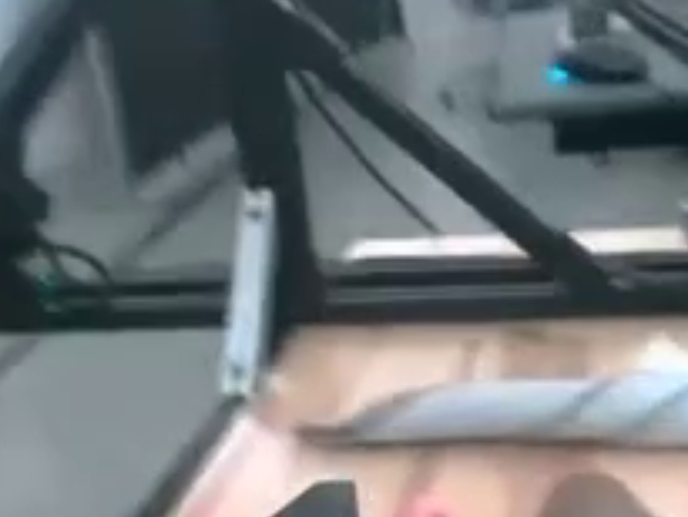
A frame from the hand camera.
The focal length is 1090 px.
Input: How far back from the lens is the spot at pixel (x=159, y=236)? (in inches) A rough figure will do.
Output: 146 in
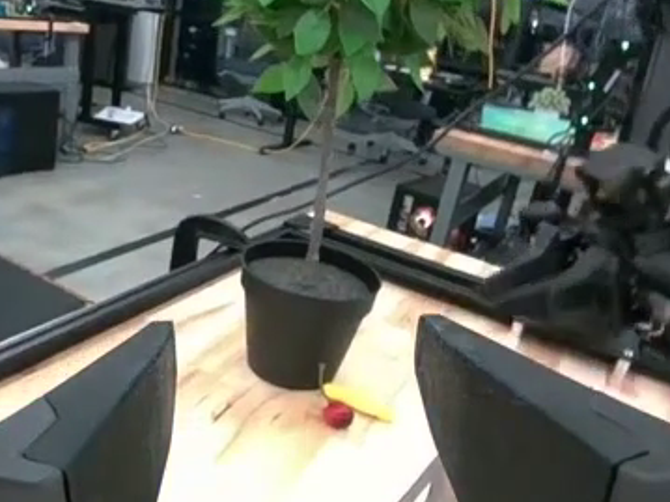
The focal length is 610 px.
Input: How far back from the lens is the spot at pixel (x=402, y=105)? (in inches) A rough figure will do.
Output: 208 in
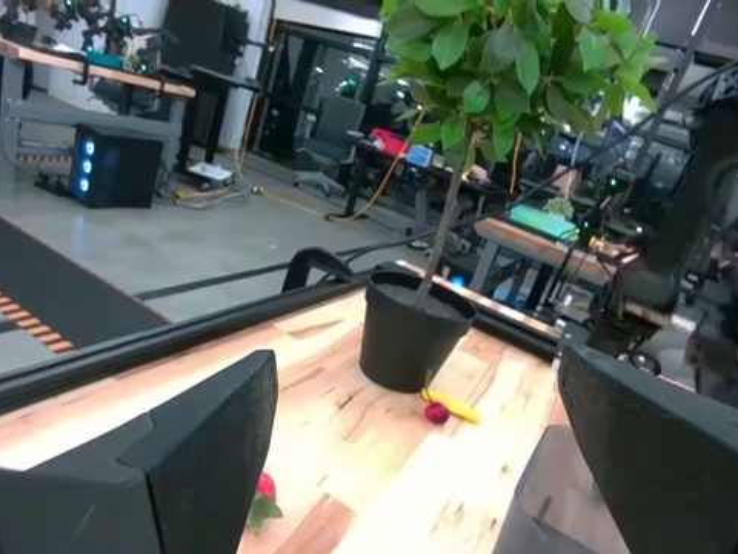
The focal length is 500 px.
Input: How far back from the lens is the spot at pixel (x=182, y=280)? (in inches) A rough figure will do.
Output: 109 in
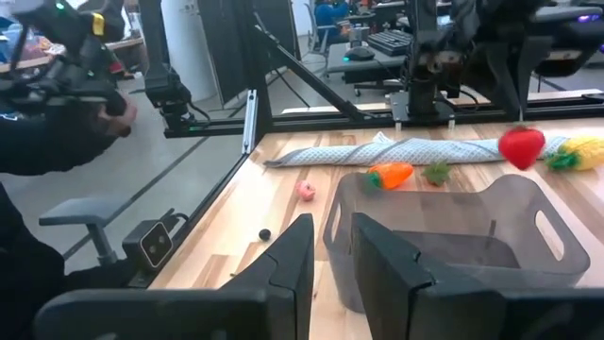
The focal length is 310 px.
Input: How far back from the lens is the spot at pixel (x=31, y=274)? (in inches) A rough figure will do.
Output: 23 in
